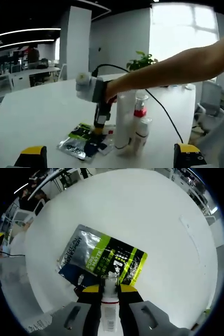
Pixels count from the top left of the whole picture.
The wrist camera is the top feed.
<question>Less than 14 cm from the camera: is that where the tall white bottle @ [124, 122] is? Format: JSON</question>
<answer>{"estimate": false}</answer>
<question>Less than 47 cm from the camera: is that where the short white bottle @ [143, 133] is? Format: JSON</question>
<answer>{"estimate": true}</answer>
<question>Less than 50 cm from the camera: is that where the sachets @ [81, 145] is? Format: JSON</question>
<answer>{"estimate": true}</answer>
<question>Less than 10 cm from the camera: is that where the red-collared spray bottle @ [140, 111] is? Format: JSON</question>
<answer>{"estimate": false}</answer>
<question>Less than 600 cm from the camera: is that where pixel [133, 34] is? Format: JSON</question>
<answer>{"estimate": true}</answer>
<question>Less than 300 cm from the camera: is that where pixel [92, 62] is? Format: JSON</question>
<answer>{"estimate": false}</answer>
